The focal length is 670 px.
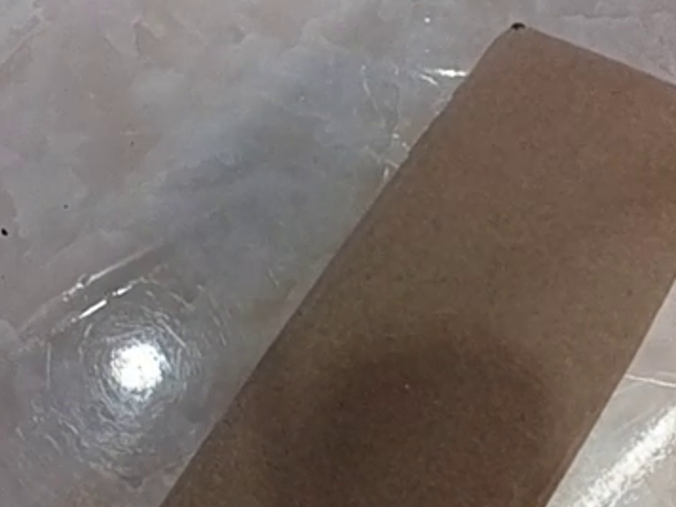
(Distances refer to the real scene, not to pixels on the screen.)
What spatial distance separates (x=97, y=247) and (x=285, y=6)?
4.20 inches

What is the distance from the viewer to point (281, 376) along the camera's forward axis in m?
0.11

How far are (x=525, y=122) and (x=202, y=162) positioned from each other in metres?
0.12

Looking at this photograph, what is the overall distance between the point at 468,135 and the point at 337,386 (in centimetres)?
5.1

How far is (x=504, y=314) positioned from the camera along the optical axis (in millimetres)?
108

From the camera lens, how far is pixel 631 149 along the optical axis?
0.375ft

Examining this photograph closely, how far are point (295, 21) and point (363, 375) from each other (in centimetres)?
16.1

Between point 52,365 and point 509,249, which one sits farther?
point 52,365

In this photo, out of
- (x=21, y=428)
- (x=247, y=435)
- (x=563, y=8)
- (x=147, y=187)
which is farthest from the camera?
(x=563, y=8)

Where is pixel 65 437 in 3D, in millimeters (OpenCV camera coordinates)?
(-85, 55, 190)

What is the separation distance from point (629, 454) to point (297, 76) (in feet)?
0.56

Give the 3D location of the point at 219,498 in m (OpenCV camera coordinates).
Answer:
(-0.019, 0.039, 0.102)

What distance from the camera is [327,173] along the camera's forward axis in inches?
8.57

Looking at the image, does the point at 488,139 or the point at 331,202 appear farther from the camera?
the point at 331,202

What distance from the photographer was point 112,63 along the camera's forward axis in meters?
0.22

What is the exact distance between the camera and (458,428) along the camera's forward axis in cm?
10.2

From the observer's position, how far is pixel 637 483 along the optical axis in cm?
20.4

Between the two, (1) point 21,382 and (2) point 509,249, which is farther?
(1) point 21,382

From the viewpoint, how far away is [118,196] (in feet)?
0.69

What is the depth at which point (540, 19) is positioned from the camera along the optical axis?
24.2 cm

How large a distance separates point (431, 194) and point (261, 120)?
0.382 ft

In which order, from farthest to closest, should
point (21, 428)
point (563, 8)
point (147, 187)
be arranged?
point (563, 8)
point (147, 187)
point (21, 428)

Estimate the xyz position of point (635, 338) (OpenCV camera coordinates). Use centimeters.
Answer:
(4.9, 1.4, 10.3)
